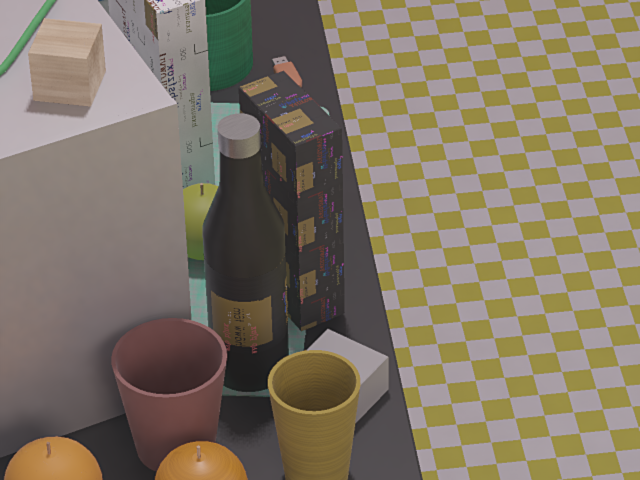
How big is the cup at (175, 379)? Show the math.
True span ~ 9.3 cm
Edges: (158, 319), (193, 441)
Span in pixels = sqrt((193 - 158)**2 + (441 - 319)**2) = 127 px
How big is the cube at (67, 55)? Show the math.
True span ~ 5.7 cm
Edges: (62, 103), (71, 21)
Span in pixels = sqrt((71 - 62)**2 + (103 - 21)**2) = 82 px
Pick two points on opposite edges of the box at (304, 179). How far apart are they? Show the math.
True span ~ 20.1 cm
Edges: (279, 72), (337, 315)
Span in pixels = sqrt((337 - 279)**2 + (315 - 72)**2) = 250 px
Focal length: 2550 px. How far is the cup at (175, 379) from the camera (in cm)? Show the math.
Distance from the camera = focal length * true span / span in pixels = 2550 * 9.3 / 127 = 186.7 cm
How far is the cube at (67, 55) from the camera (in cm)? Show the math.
Distance from the camera = focal length * true span / span in pixels = 2550 * 5.7 / 82 = 177.3 cm
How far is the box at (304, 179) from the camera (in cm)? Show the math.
Distance from the camera = focal length * true span / span in pixels = 2550 * 20.1 / 250 = 205.0 cm
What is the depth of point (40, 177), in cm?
173.2
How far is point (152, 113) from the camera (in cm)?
174.5
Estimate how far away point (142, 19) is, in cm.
201.2
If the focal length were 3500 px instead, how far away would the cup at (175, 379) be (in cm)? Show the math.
Distance from the camera = focal length * true span / span in pixels = 3500 * 9.3 / 127 = 256.3 cm
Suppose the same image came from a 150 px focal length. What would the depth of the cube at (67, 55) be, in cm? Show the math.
Distance from the camera = focal length * true span / span in pixels = 150 * 5.7 / 82 = 10.4 cm
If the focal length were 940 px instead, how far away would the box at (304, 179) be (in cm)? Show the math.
Distance from the camera = focal length * true span / span in pixels = 940 * 20.1 / 250 = 75.6 cm
